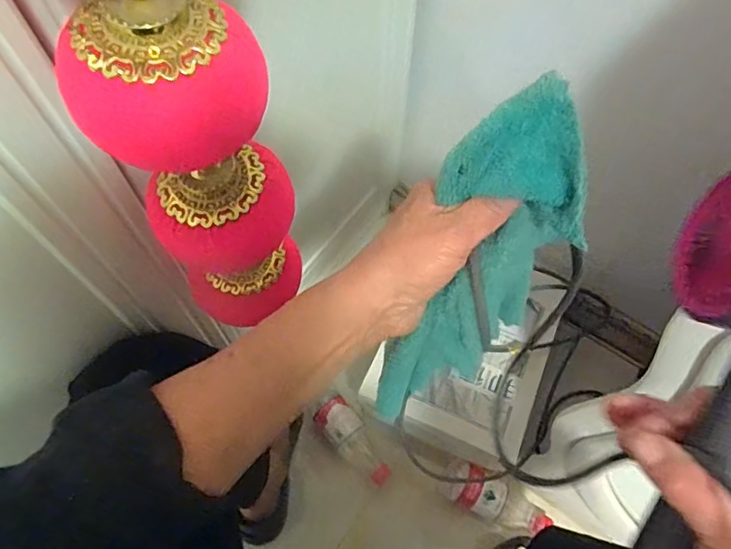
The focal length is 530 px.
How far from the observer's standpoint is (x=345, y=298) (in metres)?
0.292

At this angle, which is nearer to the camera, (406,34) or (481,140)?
(481,140)

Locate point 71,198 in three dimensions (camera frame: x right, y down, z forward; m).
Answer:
(-0.205, -0.053, 0.367)

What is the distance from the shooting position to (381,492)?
33.12 inches

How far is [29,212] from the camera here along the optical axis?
0.349 m

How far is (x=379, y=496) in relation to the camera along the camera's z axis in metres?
0.840

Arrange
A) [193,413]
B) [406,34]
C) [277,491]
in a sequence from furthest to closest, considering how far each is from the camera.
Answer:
1. [277,491]
2. [406,34]
3. [193,413]

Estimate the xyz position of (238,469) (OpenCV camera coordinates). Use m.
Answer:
(-0.074, 0.114, 0.307)

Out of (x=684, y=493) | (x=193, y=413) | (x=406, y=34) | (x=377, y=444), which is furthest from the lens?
(x=377, y=444)

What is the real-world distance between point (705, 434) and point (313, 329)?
0.206 metres

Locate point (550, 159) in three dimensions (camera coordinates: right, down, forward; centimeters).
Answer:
(9.6, -6.0, 27.2)

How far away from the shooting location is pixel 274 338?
0.289m

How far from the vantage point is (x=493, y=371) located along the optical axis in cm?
81.6

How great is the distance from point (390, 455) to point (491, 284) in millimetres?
623

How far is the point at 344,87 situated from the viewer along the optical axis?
642mm

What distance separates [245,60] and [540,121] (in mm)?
155

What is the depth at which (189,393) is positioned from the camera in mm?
290

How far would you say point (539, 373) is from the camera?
2.639ft

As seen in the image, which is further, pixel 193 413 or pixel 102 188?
pixel 102 188

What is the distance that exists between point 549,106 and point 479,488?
2.184ft

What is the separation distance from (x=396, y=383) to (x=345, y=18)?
0.411m

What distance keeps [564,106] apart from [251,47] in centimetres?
16.5

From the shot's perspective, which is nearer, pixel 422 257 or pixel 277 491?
pixel 422 257
